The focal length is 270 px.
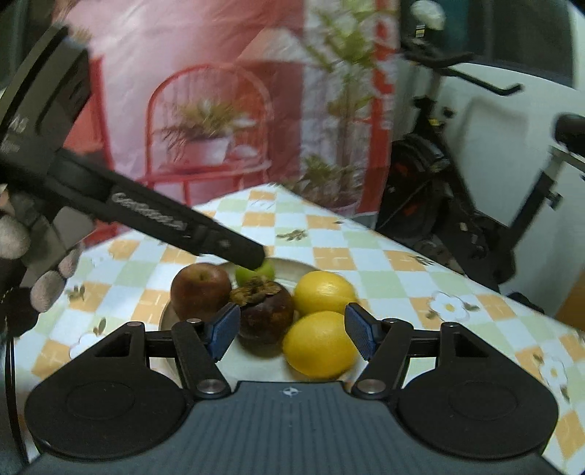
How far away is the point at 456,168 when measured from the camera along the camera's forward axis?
2.757 ft

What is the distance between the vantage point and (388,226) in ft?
4.015

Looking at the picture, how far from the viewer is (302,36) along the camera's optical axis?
2.281 ft

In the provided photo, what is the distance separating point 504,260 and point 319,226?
0.712 m

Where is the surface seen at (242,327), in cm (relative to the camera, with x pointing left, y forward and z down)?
(3.9, 21.5, 7.2)

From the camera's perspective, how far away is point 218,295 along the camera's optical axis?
0.234m

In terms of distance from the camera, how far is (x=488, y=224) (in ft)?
2.439

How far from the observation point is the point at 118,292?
11.38 inches

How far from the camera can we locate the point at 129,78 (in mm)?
587

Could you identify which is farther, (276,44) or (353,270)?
(276,44)

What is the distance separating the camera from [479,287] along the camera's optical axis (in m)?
0.319

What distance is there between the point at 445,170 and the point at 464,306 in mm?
780

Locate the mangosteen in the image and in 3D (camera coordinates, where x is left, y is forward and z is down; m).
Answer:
[266,311], at (0.019, 0.215, 0.057)

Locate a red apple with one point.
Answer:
(200, 291)

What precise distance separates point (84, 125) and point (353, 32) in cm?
93.0

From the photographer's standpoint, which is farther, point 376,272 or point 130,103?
point 130,103

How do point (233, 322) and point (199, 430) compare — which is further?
point (233, 322)

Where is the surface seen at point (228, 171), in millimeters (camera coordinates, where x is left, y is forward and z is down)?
(204, 862, -226)

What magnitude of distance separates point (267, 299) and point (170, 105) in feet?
2.393

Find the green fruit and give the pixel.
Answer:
[269,269]
